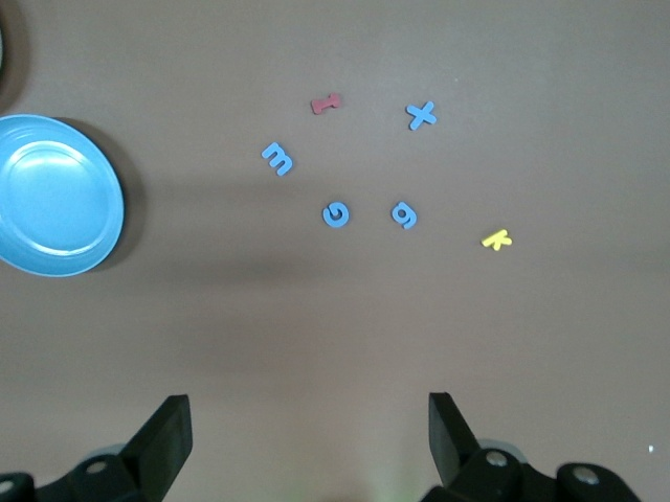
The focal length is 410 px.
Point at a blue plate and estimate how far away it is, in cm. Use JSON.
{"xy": [61, 199], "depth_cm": 50.3}
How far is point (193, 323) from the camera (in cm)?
56.1
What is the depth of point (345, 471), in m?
0.633
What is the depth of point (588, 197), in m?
0.507
